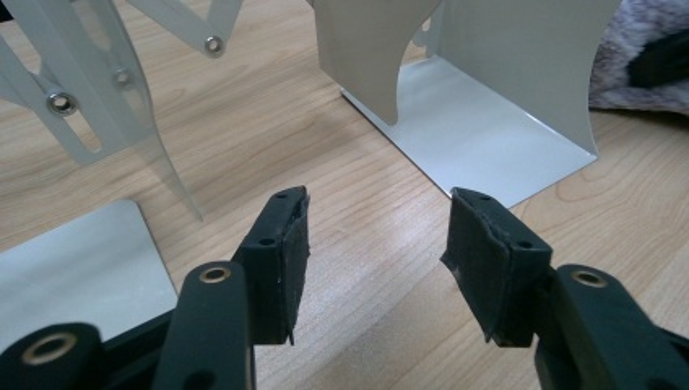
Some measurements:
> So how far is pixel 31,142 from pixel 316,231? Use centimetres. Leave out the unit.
19.1
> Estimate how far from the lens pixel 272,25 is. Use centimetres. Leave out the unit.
32.0
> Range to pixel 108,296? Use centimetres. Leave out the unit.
14.4
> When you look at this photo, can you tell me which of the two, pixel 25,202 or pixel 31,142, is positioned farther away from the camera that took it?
pixel 31,142
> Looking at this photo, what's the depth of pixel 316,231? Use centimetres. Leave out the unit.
16.3
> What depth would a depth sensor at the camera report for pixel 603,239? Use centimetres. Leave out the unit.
15.5
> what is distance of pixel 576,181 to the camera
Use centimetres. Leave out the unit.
18.0
